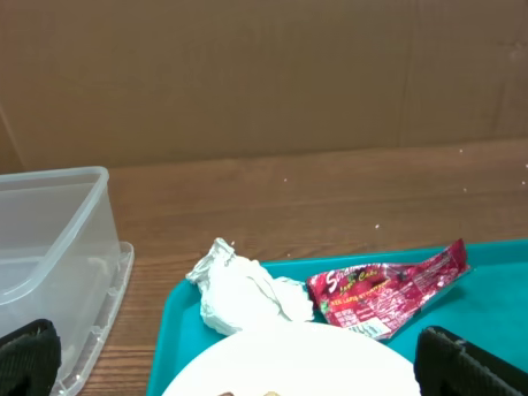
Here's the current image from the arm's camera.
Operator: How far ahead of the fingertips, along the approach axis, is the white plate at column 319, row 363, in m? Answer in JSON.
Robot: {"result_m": 0.112}
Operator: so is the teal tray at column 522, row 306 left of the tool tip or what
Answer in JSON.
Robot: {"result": false}
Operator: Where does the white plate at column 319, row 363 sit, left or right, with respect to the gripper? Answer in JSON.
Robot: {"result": "right"}
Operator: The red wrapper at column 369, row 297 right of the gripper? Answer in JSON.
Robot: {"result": true}
